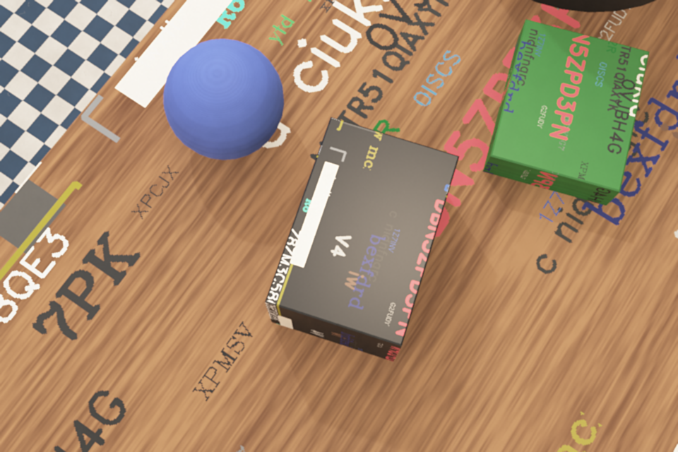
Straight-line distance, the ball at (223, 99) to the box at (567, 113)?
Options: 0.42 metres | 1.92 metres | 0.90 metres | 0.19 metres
0.19 metres

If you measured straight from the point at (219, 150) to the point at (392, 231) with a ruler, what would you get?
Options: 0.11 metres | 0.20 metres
0.11 metres

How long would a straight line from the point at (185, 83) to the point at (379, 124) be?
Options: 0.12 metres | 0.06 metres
0.12 metres

